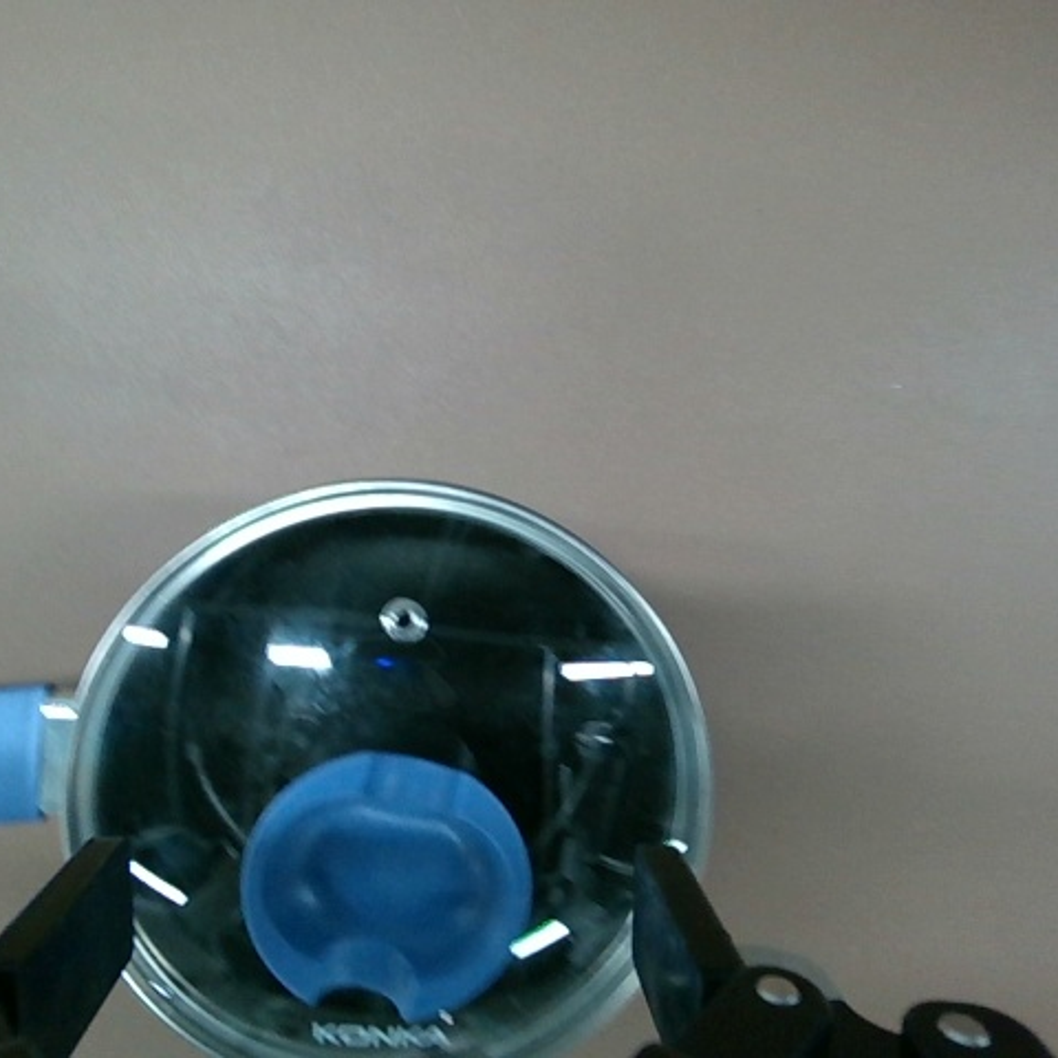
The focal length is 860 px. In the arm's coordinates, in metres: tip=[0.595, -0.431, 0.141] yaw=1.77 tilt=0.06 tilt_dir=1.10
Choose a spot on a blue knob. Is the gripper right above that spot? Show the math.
Blue knob: pixel (382, 884)
Where the gripper would land: (386, 828)
Error right in the image ~ -0.001 m
Error up in the image ~ -0.013 m
Image right, in the arm's axes = (cos(yaw), sin(yaw)) = (cos(1.77), sin(1.77)) = (-0.198, 0.980)
Image up, in the arm's axes = (-sin(yaw), cos(yaw)) = (-0.980, -0.198)
Move = error right * image right + error up * image up = -0.001 * (-0.198, 0.980) + (-0.013) * (-0.980, -0.198) = (0.013, 0.002) m
New position = tip + move = (0.595, -0.431) + (0.013, 0.002) = (0.608, -0.429) m
Distance to move = sqrt(0.013**2 + 0.002**2) = 0.013 m
Lined up (within 0.02 m)? 0.013 < 0.02, so yes
